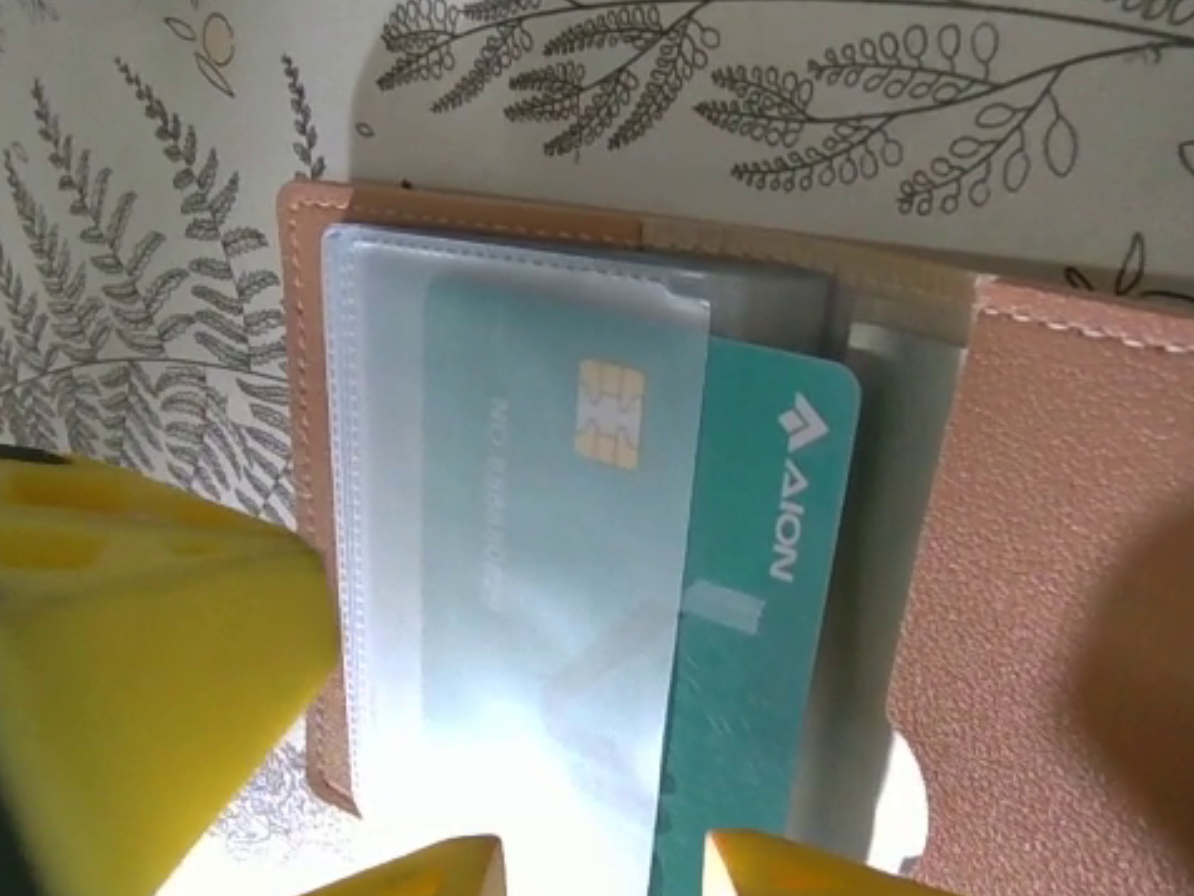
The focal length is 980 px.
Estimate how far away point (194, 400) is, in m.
0.176
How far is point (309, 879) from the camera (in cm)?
19.9
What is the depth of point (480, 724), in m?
0.132
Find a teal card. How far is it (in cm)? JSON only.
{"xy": [751, 734], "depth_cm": 10.4}
